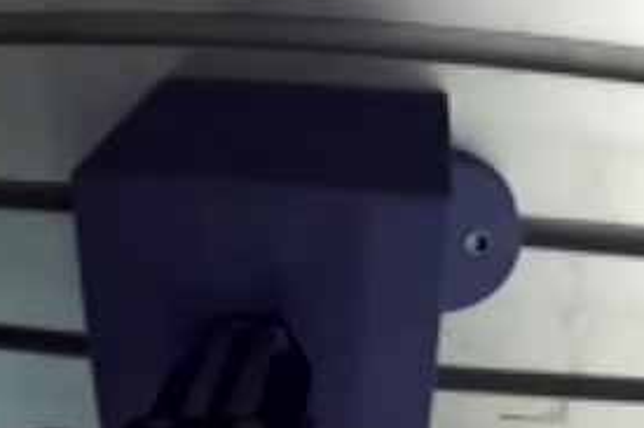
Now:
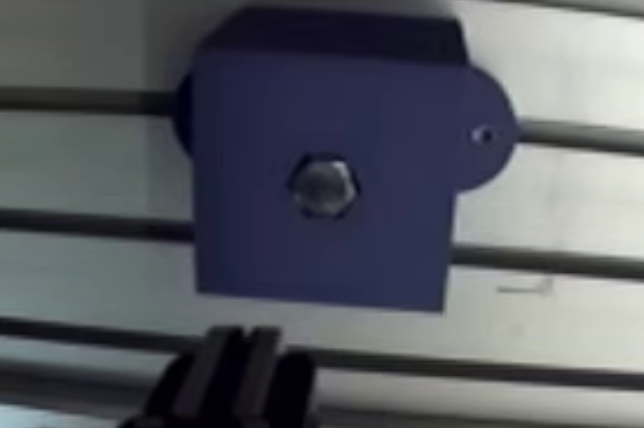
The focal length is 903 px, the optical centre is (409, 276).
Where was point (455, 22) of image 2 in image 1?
[441, 96]
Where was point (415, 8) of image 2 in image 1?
[390, 78]
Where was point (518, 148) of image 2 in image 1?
[525, 253]
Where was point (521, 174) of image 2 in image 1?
[529, 282]
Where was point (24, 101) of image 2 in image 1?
out of view
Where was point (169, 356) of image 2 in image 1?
out of view
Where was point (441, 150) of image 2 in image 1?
[416, 305]
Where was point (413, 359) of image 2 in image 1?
out of view
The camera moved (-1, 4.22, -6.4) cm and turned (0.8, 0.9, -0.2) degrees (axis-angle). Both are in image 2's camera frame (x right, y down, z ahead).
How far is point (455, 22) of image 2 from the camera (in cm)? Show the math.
Same point in image 1: (441, 96)
Lens distortion: too large to triangulate
Depth ≈ 28.8 cm
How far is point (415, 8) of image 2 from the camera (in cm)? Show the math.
Same point in image 1: (390, 78)
Lens distortion: too large to triangulate
Depth ≈ 29.2 cm
